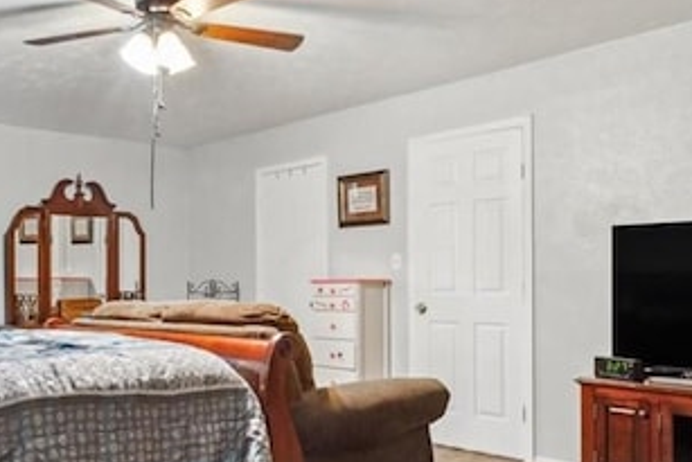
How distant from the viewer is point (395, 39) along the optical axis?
12.9 ft

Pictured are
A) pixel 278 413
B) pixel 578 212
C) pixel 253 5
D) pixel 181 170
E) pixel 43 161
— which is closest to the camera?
pixel 278 413

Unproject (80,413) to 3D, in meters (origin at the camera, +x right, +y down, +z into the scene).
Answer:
(-0.70, 0.48, 1.68)

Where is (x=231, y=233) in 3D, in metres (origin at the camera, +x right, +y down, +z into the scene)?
(-1.06, 0.02, 6.20)

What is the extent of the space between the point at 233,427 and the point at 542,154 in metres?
2.98

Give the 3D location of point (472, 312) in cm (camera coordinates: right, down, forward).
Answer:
(78, 54, 467)

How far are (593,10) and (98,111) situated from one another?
324 cm

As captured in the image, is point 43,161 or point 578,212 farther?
point 43,161

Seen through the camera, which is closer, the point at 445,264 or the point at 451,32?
the point at 451,32

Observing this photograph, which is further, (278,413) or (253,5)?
(253,5)

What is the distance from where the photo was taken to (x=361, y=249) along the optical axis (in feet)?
17.3

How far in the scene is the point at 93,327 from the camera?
297cm

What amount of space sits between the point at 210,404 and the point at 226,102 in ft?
10.9

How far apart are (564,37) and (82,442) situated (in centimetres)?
341

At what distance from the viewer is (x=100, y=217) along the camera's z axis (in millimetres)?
5758

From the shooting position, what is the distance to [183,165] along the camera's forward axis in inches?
258

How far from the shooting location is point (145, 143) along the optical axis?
618cm

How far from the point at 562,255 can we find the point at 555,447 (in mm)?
1125

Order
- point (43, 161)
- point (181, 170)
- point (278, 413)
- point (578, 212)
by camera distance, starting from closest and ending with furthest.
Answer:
point (278, 413) < point (578, 212) < point (43, 161) < point (181, 170)

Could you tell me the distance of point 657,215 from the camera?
159 inches

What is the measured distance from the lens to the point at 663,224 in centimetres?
382

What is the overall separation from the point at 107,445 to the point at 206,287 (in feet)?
15.1

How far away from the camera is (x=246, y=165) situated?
611cm
